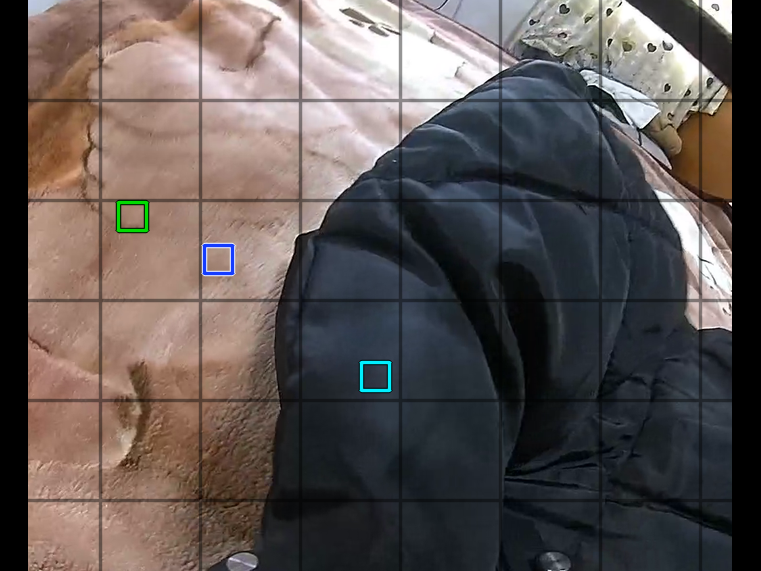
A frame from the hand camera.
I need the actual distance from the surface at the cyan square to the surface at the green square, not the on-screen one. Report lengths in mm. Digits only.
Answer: 183
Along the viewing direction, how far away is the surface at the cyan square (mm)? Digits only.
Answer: 88
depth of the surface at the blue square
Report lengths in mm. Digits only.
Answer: 204
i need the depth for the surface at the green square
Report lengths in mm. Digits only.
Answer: 197
